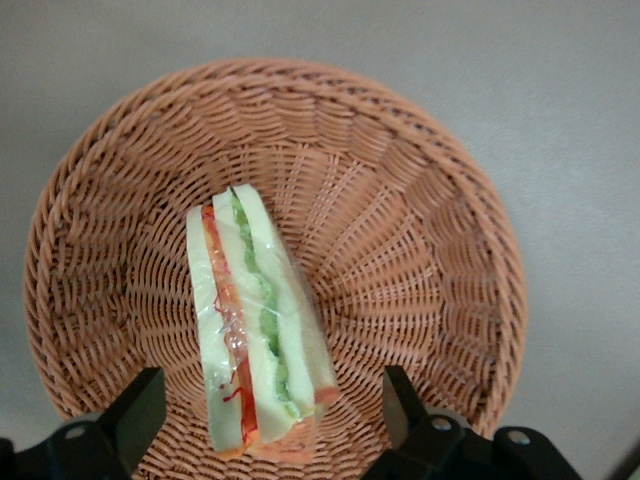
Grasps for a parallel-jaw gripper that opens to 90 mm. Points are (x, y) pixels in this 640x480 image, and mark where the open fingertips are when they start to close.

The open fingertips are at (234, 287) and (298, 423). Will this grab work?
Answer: No

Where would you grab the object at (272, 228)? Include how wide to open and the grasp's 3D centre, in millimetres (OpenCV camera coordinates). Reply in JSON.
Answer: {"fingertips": [[200, 365], [341, 336]], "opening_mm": 80, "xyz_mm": [-29, 57, 208]}

